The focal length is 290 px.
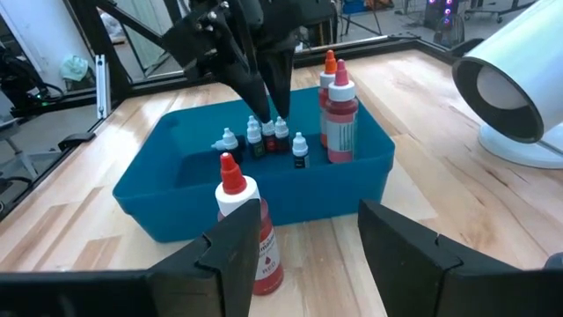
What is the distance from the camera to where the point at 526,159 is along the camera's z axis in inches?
11.86

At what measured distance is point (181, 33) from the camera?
238 mm

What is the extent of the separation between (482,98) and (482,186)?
0.098 meters

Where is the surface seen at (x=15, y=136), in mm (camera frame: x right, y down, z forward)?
(-549, -49, 582)

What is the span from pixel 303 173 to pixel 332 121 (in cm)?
10.0

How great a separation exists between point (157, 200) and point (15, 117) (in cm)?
71.4

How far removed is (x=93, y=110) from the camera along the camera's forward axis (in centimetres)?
66.1

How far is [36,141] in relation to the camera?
1.835 ft

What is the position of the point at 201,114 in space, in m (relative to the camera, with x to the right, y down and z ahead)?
(-0.111, -0.062, 0.394)

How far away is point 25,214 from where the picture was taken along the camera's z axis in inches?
14.14

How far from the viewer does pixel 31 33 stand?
282.5 centimetres

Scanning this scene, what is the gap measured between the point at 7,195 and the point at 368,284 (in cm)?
48.4

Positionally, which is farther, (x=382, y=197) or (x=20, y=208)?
(x=20, y=208)

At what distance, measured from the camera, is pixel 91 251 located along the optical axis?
0.291 m

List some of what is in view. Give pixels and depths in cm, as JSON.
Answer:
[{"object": "red-capped bottle", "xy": [268, 259], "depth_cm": 20.5}, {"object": "blue bin", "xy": [158, 202], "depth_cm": 24.7}]

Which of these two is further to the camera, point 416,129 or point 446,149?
point 416,129

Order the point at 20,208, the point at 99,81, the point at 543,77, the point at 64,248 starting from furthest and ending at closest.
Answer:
the point at 99,81 > the point at 20,208 > the point at 64,248 > the point at 543,77

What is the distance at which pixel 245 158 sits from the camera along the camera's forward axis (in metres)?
0.389
